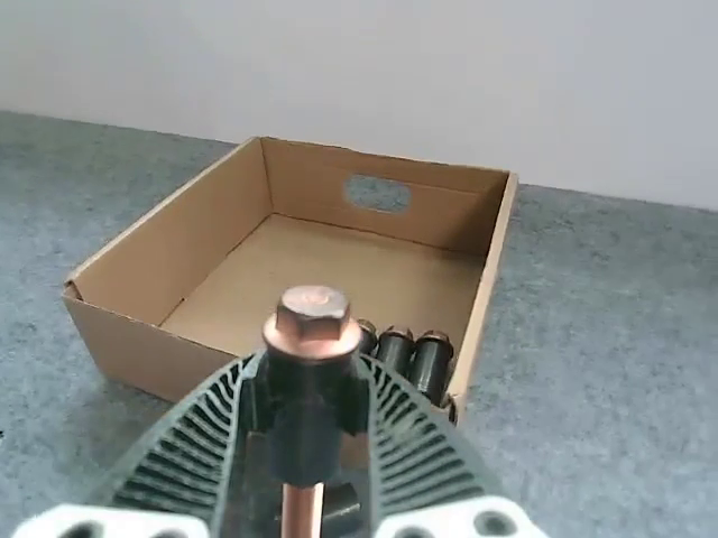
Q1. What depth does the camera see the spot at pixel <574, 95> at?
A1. 382mm from the camera.

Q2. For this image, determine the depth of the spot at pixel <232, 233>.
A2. Its depth is about 365mm.

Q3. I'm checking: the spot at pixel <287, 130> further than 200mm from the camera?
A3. Yes.

